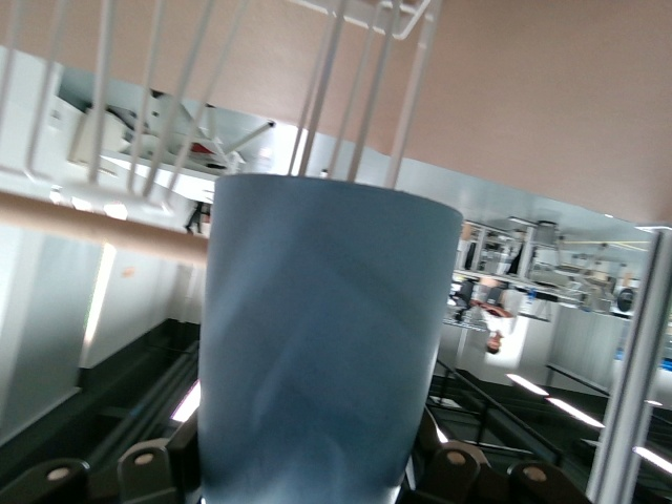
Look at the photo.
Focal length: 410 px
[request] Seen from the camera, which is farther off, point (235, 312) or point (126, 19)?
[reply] Point (126, 19).
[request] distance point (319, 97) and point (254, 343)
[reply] Approximately 356 mm.
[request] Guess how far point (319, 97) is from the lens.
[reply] Approximately 405 mm.
